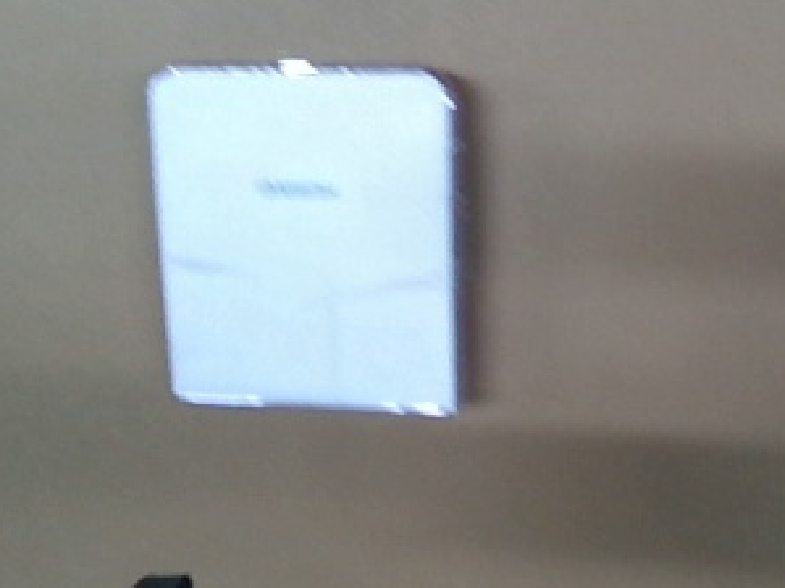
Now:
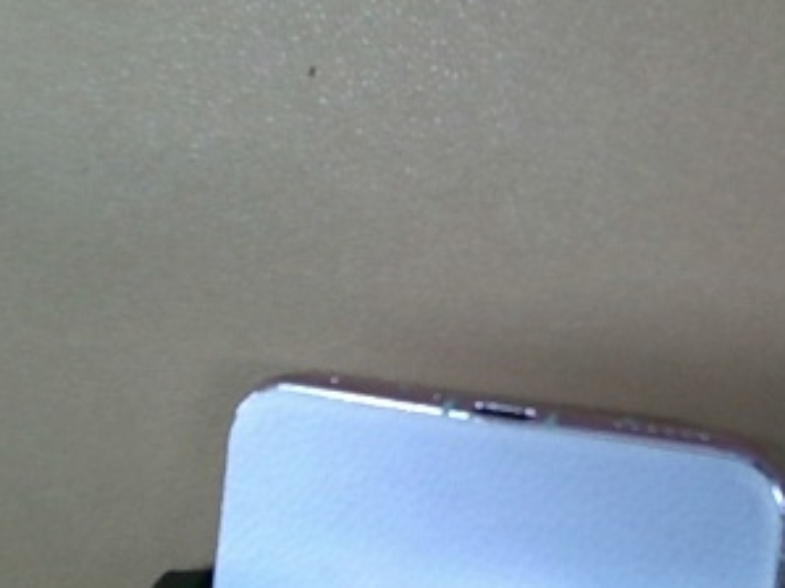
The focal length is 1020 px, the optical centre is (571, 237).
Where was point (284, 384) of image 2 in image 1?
[172, 66]
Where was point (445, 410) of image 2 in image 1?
[265, 72]
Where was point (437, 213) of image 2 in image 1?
out of view
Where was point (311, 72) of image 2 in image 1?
out of view
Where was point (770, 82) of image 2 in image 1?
out of view
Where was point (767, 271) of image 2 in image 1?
out of view
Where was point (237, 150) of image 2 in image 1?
out of view
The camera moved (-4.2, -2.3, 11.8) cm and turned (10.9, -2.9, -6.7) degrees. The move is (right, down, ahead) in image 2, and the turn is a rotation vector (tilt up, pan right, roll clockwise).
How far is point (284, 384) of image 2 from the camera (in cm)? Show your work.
Same point in image 1: (172, 66)
Lens distortion: small
Corrected for the turn = (172, 66) rotated by (-10.9, 2.9, 6.7) degrees = (247, 222)
Shift in y = 222 - 384 = -162 px
Pixels from centre = 222 - 237 = -15 px
Depth = (focal length * move down - pixels from centre * move ahead) / shift = (1020 * (-2.3) - (-15) * 11.8) / (-162) = (-2346 - (-177)) / (-162) = -2169 / (-162) = 13.4 cm
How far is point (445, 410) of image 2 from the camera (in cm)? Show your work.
Same point in image 1: (265, 72)
Lens distortion: small
Corrected for the turn = (265, 72) rotated by (-10.9, 2.9, 6.7) degrees = (334, 237)
Shift in y = 237 - 410 = -173 px
Pixels from centre = 237 - 237 = 0 px
Depth = (focal length * move down - pixels from centre * move ahead) / shift = (1020 * (-2.3) - 0 * 11.8) / (-173) = (-2346 - 0) / (-173) = -2346 / (-173) = 13.6 cm
